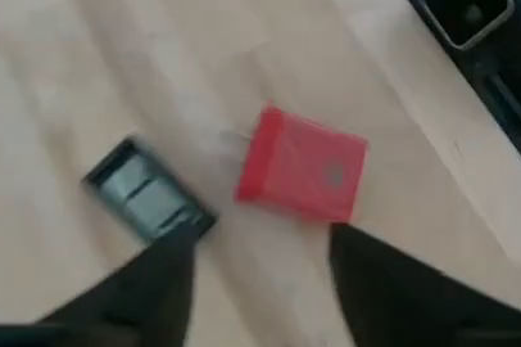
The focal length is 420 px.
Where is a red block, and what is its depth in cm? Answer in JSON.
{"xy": [306, 158], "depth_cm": 21.0}
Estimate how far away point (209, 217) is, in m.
0.212
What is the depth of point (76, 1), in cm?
25.7
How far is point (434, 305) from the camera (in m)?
0.064
